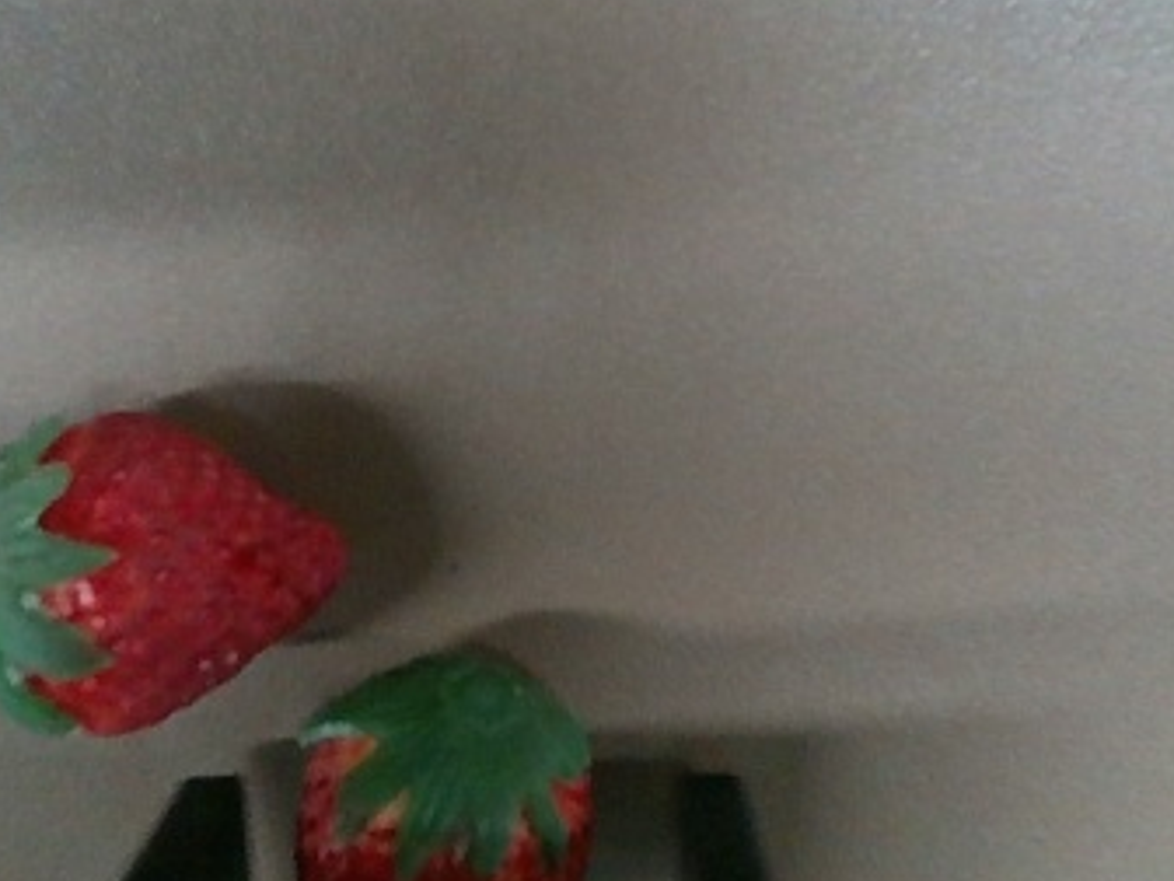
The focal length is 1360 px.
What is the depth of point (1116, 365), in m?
0.14
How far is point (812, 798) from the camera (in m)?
0.15
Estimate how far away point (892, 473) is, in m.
0.14
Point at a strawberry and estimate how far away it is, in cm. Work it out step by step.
Location: (148, 568)
Opposite edges: (160, 417), (160, 718)
Size in pixels = 718 - 417 = 301 px
Actual size ≈ 2.9 cm
Depth = focal length × actual size / size in pixels = 1360 × 2.9 / 301 = 13.1 cm
